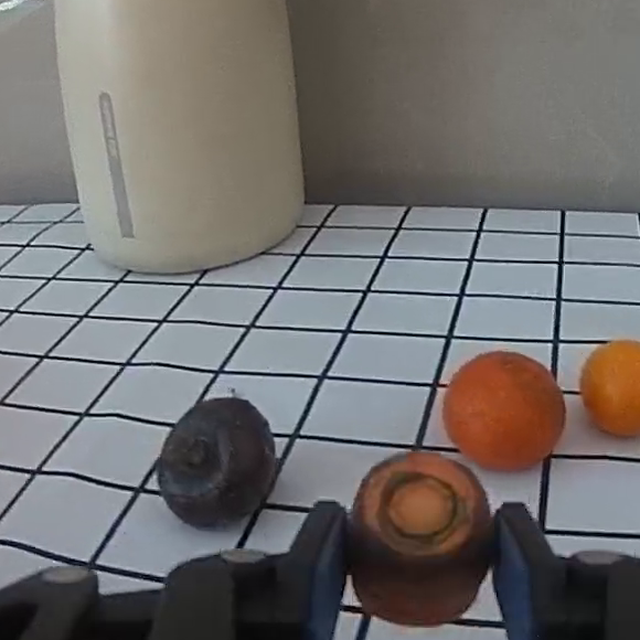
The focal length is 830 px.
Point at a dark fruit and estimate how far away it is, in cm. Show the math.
Pixel: (217, 461)
Edges: (217, 398), (217, 526)
Apparent size = 526 - 398 = 128 px
Real size ~ 4.3 cm
Depth = focal length * real size / apparent size = 830 * 4.3 / 128 = 27.9 cm
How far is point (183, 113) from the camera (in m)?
0.397
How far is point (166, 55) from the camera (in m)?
0.383
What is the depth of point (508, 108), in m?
0.498
